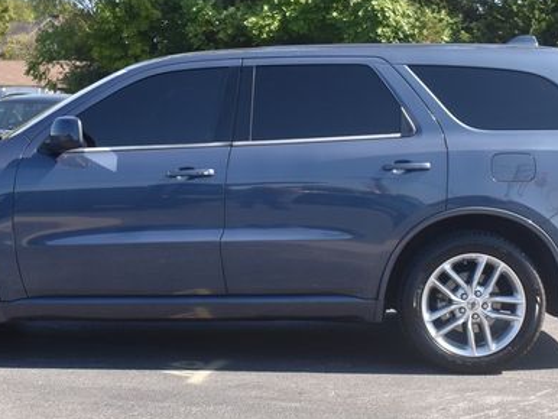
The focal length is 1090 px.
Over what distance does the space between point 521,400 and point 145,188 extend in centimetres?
232

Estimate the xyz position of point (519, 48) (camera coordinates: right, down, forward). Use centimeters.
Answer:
(145, -97, 660)

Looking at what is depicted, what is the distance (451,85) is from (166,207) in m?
1.81

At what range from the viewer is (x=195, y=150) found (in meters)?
6.20

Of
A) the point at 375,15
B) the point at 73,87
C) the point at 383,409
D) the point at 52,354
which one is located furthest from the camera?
the point at 73,87

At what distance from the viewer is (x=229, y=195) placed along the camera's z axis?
6112mm

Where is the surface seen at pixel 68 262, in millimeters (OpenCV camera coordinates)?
(-1197, 301, 6148)

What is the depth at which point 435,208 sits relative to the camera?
6174mm

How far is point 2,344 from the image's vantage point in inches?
272

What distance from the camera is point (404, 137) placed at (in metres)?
6.26

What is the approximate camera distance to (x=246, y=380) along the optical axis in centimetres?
611

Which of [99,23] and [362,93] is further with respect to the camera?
[99,23]

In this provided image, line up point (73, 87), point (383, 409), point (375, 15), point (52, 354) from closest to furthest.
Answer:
point (383, 409), point (52, 354), point (375, 15), point (73, 87)

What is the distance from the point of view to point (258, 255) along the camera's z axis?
6.12 m

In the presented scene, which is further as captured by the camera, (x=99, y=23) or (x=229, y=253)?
(x=99, y=23)

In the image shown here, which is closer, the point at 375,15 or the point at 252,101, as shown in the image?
the point at 252,101

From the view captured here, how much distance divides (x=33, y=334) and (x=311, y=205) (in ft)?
7.57

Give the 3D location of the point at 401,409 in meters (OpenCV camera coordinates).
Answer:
(0.61, 1.01, 5.56)

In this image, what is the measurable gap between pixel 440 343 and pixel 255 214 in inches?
50.9

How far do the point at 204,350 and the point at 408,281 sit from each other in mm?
1413

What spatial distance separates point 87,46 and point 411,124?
31.6 m

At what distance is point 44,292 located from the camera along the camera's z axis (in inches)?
244

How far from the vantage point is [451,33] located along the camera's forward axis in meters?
33.7
